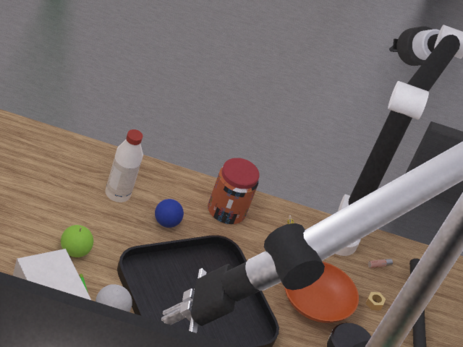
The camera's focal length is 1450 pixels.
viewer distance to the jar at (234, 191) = 2.83 m
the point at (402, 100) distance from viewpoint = 2.62 m
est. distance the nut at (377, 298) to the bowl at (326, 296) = 0.11 m
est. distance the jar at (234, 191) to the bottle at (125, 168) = 0.22 m
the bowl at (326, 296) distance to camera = 2.83 m
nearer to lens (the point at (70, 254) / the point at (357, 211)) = the point at (357, 211)
